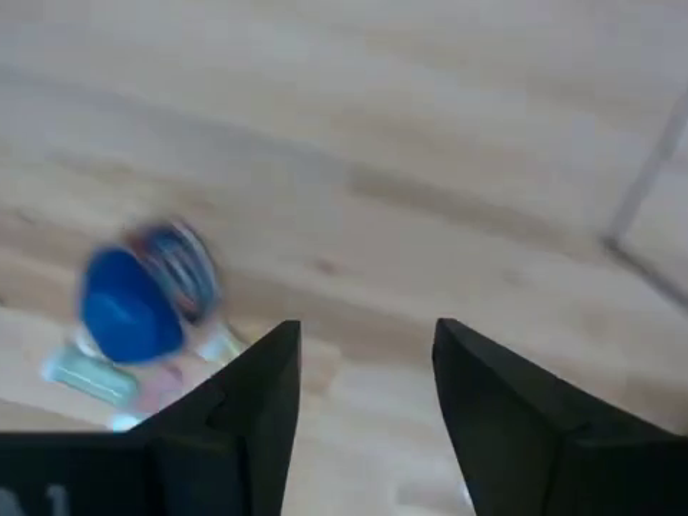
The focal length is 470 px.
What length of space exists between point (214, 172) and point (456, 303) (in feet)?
0.590

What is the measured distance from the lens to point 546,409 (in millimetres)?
65

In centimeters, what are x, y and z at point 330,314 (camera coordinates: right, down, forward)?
(-1.0, 3.9, 32.1)

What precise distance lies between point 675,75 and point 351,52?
14.8 centimetres

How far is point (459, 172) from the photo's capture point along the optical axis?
11.13 inches

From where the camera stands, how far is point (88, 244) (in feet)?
0.983

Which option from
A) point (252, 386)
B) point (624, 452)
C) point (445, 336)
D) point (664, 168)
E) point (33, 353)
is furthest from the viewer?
point (33, 353)

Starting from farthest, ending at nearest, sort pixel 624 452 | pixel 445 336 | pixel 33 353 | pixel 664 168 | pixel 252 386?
pixel 33 353 → pixel 664 168 → pixel 445 336 → pixel 252 386 → pixel 624 452

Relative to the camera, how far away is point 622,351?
1.093 feet

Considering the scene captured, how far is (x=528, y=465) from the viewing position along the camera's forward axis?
0.217 feet

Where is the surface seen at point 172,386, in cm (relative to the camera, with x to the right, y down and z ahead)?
(-13.1, 9.8, 34.6)

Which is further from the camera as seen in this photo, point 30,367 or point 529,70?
point 30,367

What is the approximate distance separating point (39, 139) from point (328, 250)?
0.190 meters

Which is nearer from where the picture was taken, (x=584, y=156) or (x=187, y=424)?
(x=187, y=424)

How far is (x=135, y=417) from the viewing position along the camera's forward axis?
35.8cm

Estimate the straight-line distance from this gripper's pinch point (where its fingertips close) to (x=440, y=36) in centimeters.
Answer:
16.0

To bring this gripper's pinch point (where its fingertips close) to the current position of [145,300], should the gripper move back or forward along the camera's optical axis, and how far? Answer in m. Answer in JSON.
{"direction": "forward", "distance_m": 0.117}

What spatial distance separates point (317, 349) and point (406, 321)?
0.218 feet

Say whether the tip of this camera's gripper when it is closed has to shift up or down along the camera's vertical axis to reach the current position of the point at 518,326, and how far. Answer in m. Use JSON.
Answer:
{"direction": "down", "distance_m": 0.028}

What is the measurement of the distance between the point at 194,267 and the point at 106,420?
179 millimetres

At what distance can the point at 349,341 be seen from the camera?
330mm

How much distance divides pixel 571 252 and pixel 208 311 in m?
0.235

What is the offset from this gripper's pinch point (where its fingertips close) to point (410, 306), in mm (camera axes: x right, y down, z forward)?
(39, 14, 209)

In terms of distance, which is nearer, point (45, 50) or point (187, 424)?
point (187, 424)

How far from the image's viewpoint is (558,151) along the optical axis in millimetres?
230

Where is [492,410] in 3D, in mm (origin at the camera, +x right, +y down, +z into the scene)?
(24, 25, 76)

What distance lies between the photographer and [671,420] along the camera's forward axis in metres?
0.356
